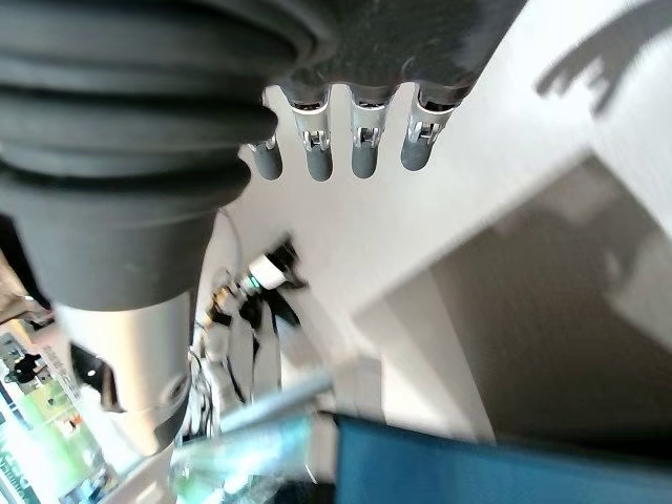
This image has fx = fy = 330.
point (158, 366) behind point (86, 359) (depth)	29 millimeters
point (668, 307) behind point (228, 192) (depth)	189 millimeters
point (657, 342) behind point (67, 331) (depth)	180 millimeters
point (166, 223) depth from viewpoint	65 millimeters
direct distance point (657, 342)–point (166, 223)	379 millimeters
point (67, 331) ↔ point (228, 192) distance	64 millimeters
